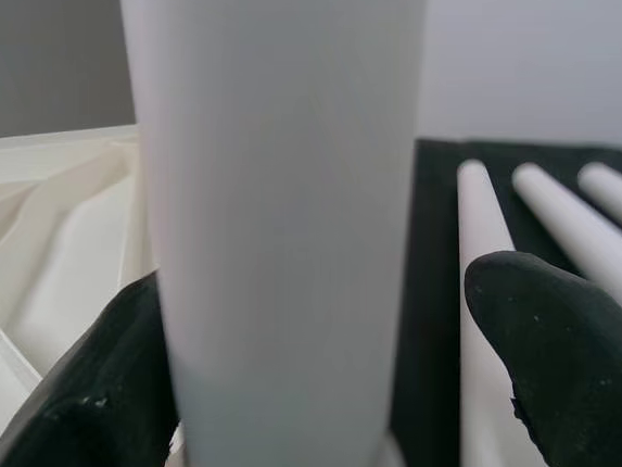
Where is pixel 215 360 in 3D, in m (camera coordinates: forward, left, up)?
(0.065, 0.014, -0.019)

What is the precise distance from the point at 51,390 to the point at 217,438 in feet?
0.086

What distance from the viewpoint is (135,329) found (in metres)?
0.067

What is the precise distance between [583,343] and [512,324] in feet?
0.037

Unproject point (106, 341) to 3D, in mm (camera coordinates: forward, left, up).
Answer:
(66, 31, -17)

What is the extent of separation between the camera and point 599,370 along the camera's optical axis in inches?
2.59

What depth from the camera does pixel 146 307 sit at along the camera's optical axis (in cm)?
6.9

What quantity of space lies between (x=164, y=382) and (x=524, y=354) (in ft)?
0.198

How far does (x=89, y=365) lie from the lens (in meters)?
0.063

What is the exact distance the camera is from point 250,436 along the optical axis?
0.227ft

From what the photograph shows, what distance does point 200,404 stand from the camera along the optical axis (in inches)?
2.81

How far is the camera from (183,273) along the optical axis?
2.44 inches

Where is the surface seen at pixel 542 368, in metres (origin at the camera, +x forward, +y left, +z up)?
(0.071, -0.038, -0.022)

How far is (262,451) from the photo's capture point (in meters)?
0.069

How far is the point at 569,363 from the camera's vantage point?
0.072 meters
